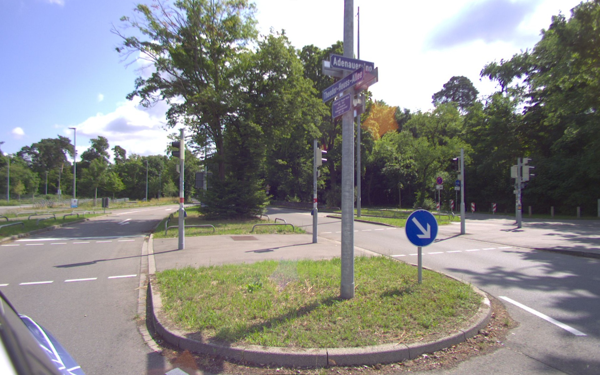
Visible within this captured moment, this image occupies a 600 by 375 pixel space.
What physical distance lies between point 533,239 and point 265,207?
43.2ft

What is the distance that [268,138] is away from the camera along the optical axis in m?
20.3

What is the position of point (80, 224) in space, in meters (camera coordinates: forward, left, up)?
(18.51, 12.75, -2.22)

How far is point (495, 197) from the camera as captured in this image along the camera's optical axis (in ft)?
108

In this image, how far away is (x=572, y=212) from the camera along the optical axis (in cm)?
2631

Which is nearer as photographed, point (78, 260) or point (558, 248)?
point (78, 260)

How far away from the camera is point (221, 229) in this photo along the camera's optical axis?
14.9 meters

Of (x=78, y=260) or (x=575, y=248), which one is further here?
(x=575, y=248)

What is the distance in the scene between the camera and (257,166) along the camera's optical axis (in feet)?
63.9

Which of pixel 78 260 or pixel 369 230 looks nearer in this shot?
pixel 78 260

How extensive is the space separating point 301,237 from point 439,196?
3315 centimetres

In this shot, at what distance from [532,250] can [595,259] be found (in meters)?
1.46

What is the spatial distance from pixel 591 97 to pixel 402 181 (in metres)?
22.6

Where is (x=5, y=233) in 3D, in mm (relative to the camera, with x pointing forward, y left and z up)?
(12268, 11406, -1813)

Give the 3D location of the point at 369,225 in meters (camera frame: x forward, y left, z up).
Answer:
(17.70, -4.19, -2.16)

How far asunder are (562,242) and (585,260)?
132 inches

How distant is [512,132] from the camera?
36.3 m

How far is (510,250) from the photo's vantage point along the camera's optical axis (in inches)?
367

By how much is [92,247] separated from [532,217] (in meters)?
30.4

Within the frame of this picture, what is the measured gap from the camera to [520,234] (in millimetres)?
12903

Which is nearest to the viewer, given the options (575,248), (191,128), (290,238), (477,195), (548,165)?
(575,248)

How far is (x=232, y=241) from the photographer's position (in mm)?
11250

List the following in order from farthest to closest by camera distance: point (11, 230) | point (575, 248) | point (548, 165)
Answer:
point (548, 165), point (11, 230), point (575, 248)
